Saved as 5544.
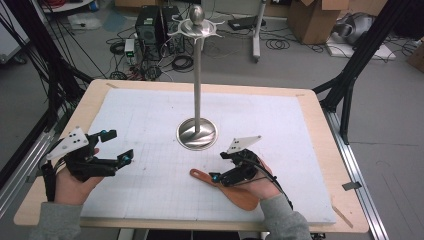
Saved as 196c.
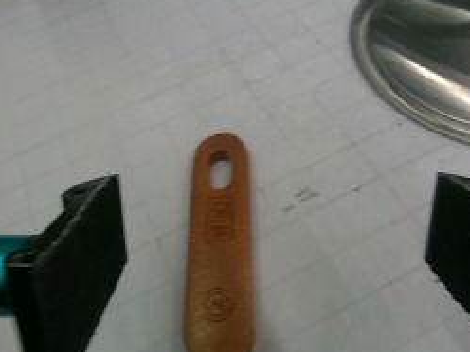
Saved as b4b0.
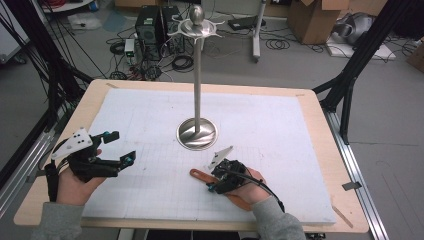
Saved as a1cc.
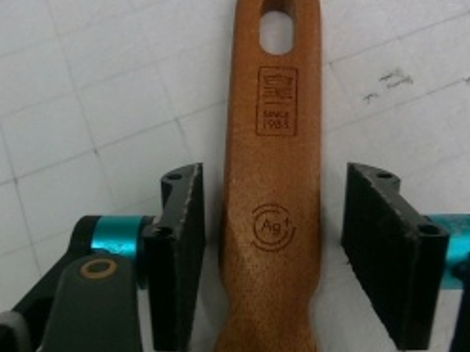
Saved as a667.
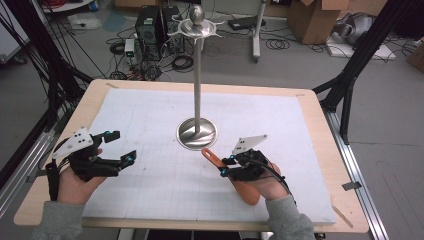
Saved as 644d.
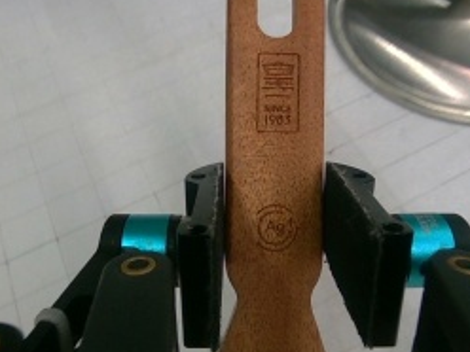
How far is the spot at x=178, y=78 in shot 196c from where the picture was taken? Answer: 8.7 inches
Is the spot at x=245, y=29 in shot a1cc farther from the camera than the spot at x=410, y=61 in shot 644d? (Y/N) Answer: N
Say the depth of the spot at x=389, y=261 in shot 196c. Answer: 6.0 inches
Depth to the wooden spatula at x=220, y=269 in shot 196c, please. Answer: 5.9 inches
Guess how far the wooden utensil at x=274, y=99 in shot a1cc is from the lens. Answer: 4.3 inches
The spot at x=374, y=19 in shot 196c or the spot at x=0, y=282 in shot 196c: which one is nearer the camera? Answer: the spot at x=0, y=282 in shot 196c
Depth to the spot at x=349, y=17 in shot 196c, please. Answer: 9.1 inches
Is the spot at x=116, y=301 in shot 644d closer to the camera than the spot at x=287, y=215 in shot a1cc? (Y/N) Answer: Y
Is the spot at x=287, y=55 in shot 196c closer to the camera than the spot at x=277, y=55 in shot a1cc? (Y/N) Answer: N
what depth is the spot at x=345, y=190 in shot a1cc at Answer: 4.0 inches
